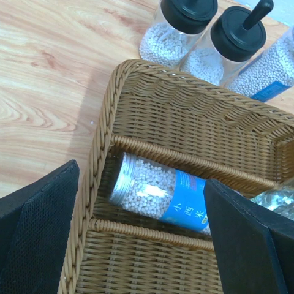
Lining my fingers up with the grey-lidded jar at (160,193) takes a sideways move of 0.017 m to the right.
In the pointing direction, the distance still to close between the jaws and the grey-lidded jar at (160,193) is 0.056 m.
